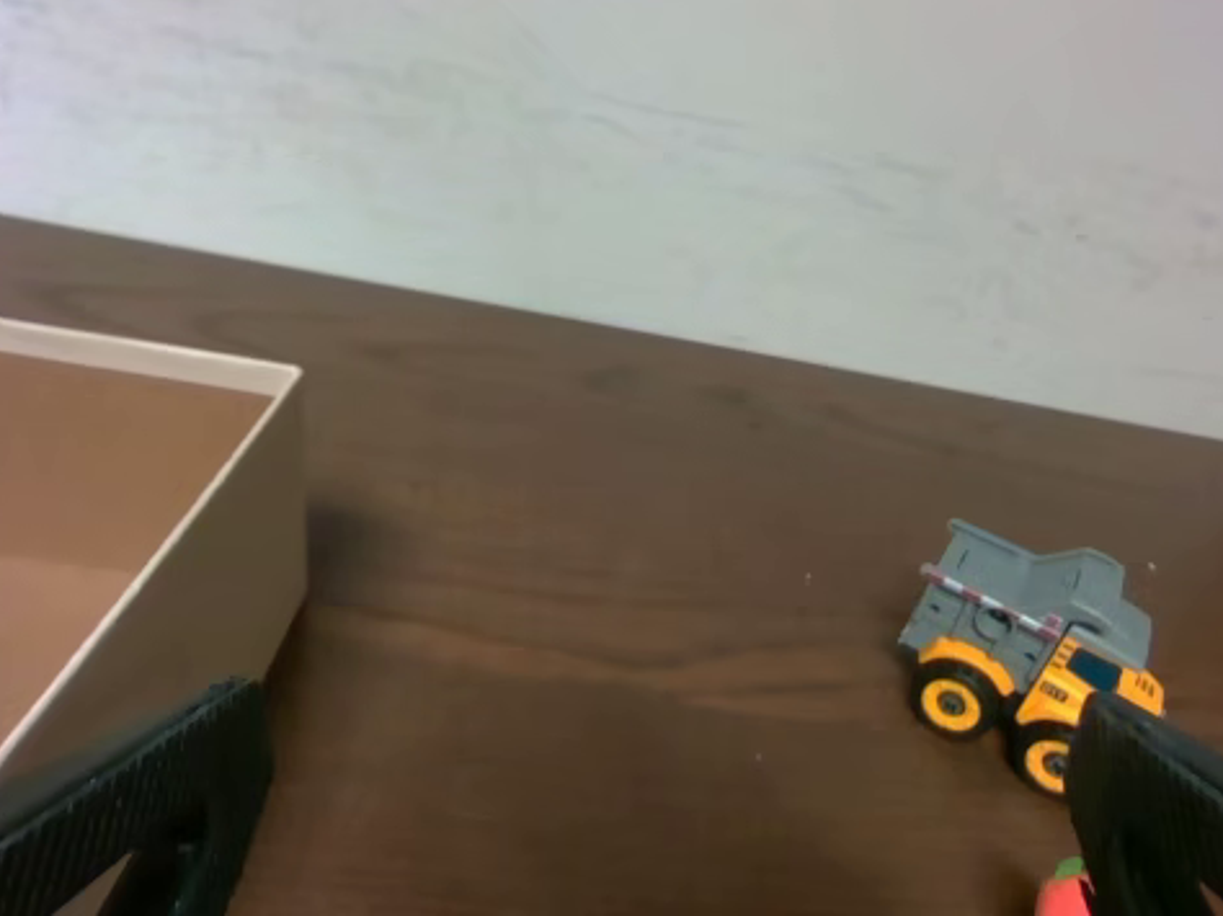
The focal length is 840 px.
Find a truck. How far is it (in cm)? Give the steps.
Position in the image: (1028, 633)
Opposite edges: (990, 729), (1093, 550)
Apparent size = √((1093 − 990)² + (729 − 550)²) = 207 px
Real size ≈ 8.1 cm
Distance = focal length × real size / apparent size = 840 × 8.1 / 207 = 32.9 cm
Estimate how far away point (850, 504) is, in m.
0.47
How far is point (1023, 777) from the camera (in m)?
0.32
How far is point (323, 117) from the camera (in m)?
0.54
